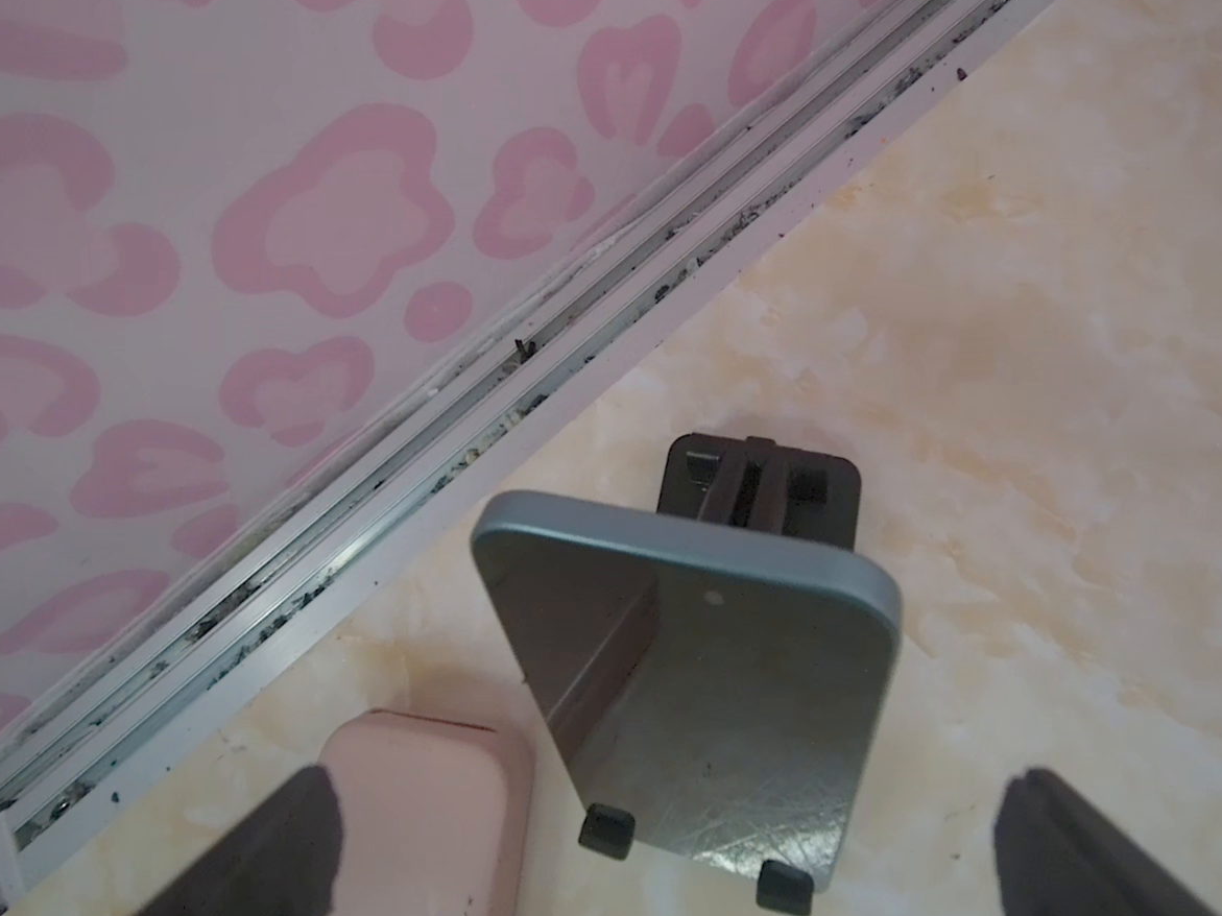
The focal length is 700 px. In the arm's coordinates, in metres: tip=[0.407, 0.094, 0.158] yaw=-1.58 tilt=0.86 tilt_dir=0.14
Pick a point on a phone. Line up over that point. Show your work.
Phone: at (700, 683)
Spot straight below the gripper: (709, 774)
Gap right in the image ≈ 0.003 m
Gap up in the image ≈ 0.016 m
Image right, in the arm's axes = (cos(yaw), sin(yaw)) = (cos(-1.58), sin(-1.58)) = (-0.009, -1.000)
Image up, in the arm's axes = (-sin(yaw), cos(yaw)) = (1.000, -0.009)
Move = gap right * image right + gap up * image up = 0.003 * (-0.009, -1.000) + 0.016 * (1.000, -0.009) = (0.016, -0.003) m
Target = tip + move = (0.407, 0.094) + (0.016, -0.003) = (0.423, 0.091) m
Distance to move = sqrt(0.016^2 + (-0.003)^2) = 0.016 m
Lined up to begin with (within 0.02 m)? 0.016 < 0.02, so yes
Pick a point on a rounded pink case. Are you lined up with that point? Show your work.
Rounded pink case: at (429, 824)
Spot straight below the gripper: (709, 774)
Gap right in the image ≈ -0.091 m
Gap up in the image ≈ -0.018 m
Image right, in the arm's axes = (cos(yaw), sin(yaw)) = (cos(-1.58), sin(-1.58)) = (-0.009, -1.000)
Image up, in the arm's axes = (-sin(yaw), cos(yaw)) = (1.000, -0.009)
Move = gap right * image right + gap up * image up = -0.091 * (-0.009, -1.000) + (-0.018) * (1.000, -0.009) = (-0.017, 0.091) m
Target = tip + move = (0.407, 0.094) + (-0.017, 0.091) = (0.390, 0.185) m
Distance to move = sqrt((-0.017)^2 + 0.091^2) = 0.093 m
Lined up (within 0.02 m)? 0.093 >= 0.02, so no
